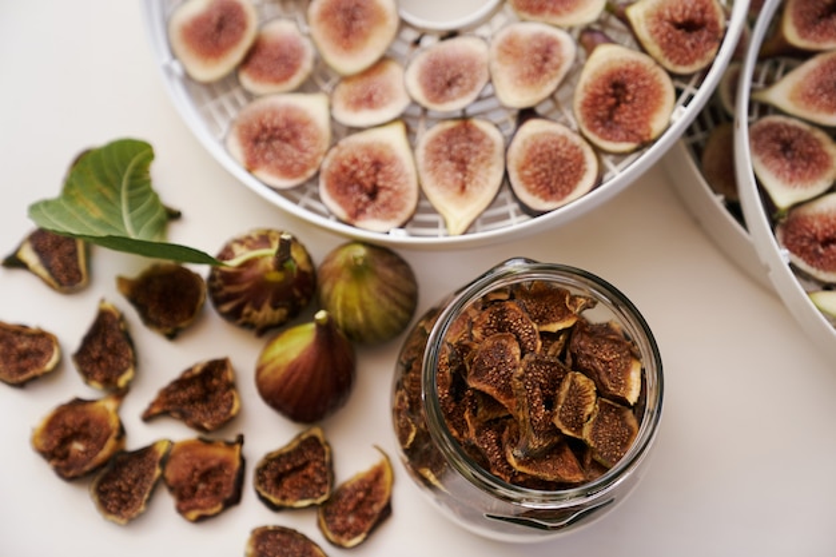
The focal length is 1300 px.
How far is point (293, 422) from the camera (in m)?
0.570
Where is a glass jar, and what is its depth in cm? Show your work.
Pixel: (470, 468)
Opposite edges: (460, 524), (588, 273)
Span in the image = sqrt((588 - 460)^2 + (524 - 273)^2) = 282 px
Physical span: about 10.6 cm
Distance from the camera = focal length * physical span / span in the image = 1300 * 10.6 / 282 = 48.9 cm
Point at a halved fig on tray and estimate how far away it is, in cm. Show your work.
Pixel: (461, 168)
Opposite edges: (456, 234), (465, 119)
Span in the image = sqrt((465 - 456)^2 + (234 - 119)^2) = 115 px
Physical span: about 5.0 cm
Distance from the camera = focal length * physical span / span in the image = 1300 * 5.0 / 115 = 56.5 cm
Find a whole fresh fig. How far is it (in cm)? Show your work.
Pixel: (306, 370)
Opposite edges: (278, 412), (335, 325)
Span in the image = sqrt((335 - 278)^2 + (412 - 325)^2) = 104 px
Physical span: about 4.4 cm
Distance from the camera = focal length * physical span / span in the image = 1300 * 4.4 / 104 = 55.0 cm
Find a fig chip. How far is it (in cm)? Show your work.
Pixel: (358, 505)
Opposite edges: (329, 541), (390, 462)
Span in the image = sqrt((390 - 329)^2 + (541 - 462)^2) = 100 px
Physical span: about 4.3 cm
Distance from the camera = focal length * physical span / span in the image = 1300 * 4.3 / 100 = 55.9 cm
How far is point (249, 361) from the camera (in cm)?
58.1
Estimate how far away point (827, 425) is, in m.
0.573
